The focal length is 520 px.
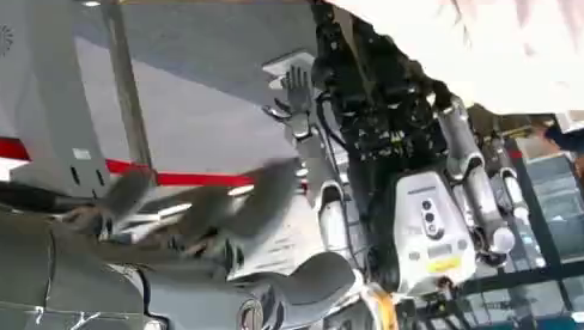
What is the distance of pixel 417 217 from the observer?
5.981 feet

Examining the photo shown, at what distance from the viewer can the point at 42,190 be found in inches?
46.97

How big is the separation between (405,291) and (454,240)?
232 millimetres

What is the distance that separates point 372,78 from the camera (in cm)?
200.1

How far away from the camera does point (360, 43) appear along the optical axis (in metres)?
2.005

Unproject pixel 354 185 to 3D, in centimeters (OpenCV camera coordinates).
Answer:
(22.0, 7.3, 196.2)

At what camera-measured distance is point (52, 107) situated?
1.214m

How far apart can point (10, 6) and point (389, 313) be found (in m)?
1.537

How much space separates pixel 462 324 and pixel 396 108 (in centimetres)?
78.6

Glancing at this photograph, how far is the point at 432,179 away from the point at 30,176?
129.1 centimetres

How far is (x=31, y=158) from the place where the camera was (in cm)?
123.4

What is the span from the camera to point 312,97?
2001mm

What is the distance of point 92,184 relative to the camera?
4.035 feet

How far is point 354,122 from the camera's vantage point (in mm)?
1983

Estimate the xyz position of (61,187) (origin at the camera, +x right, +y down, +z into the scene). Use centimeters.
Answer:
(-54.9, 5.5, 117.6)

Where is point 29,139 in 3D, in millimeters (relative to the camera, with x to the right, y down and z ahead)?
(-666, -63, 1233)
